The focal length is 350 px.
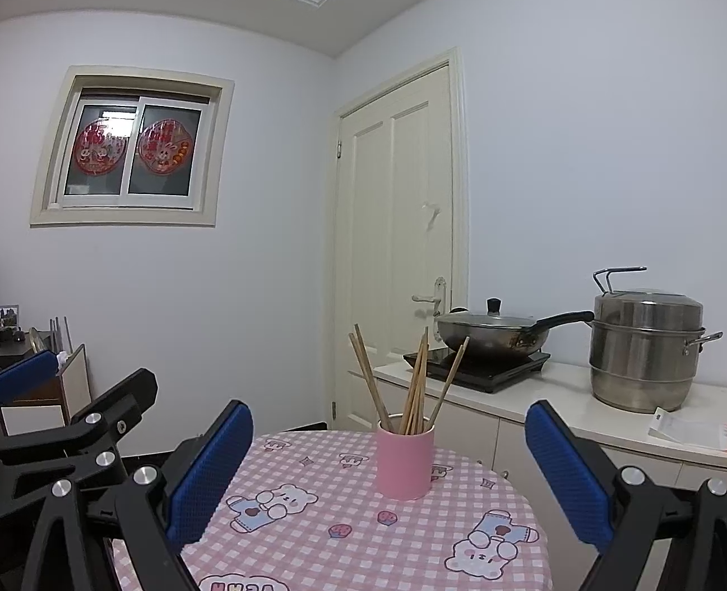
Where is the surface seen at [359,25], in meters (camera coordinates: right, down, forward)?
(-0.058, -1.641, 1.646)

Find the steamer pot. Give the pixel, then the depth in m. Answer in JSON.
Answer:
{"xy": [648, 347], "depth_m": 0.496}

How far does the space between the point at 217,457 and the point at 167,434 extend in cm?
183.5

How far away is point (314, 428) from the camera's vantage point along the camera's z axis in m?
2.01

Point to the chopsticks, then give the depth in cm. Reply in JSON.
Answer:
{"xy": [416, 382], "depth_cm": 50.9}

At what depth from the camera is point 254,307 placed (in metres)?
1.79

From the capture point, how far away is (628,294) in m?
0.56

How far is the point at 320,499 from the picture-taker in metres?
0.43

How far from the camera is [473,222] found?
1220 millimetres

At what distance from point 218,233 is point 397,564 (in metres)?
1.69

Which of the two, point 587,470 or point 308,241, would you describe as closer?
point 587,470

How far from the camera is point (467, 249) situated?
1242 mm

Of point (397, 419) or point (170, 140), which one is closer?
point (397, 419)

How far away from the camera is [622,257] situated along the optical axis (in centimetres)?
78.9

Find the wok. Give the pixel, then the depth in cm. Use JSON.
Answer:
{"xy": [490, 331], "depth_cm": 76.8}

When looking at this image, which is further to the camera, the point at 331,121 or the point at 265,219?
the point at 331,121

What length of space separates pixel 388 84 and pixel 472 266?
1.08 m

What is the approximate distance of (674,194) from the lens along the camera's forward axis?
0.64 meters

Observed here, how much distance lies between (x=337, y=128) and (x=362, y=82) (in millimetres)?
330

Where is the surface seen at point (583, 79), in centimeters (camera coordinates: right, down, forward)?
(71.1, -73.0, 81.3)
